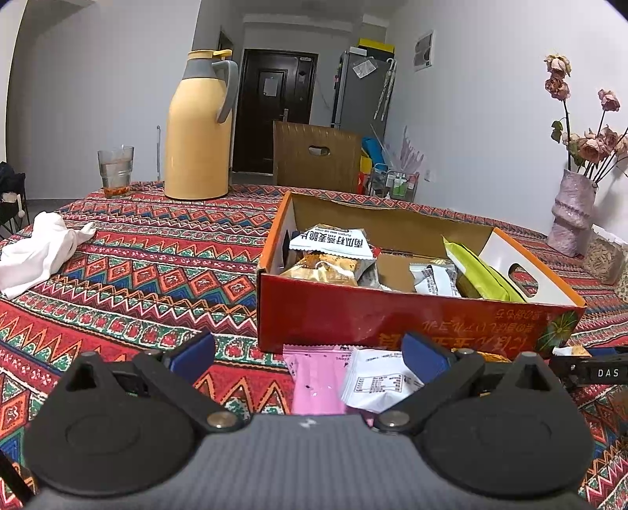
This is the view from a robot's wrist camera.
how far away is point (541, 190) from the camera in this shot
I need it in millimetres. Approximately 850 mm.
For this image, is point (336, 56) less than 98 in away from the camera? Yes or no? No.
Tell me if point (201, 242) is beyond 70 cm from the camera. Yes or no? No.
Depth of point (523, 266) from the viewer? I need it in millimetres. About 316 mm.
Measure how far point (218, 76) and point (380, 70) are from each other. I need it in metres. 2.832 m or so.
